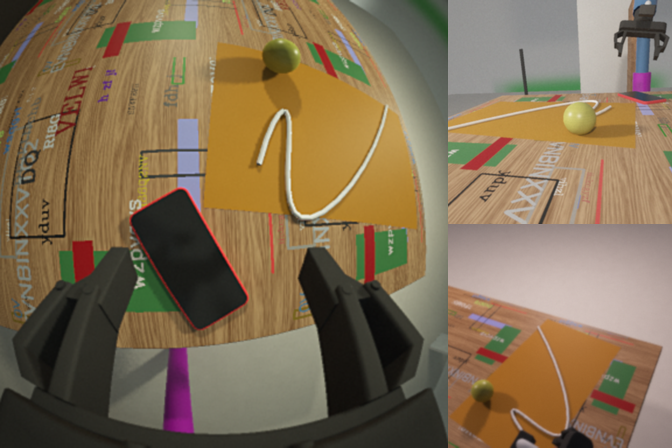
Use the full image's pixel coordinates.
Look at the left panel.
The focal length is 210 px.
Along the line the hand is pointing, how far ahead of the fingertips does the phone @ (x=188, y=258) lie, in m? Estimated 0.083 m.
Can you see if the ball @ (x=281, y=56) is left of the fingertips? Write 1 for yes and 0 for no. 0
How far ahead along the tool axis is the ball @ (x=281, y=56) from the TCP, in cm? The ball @ (x=281, y=56) is 21.5 cm ahead.
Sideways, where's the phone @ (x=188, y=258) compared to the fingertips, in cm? My estimate is 2.9 cm left.
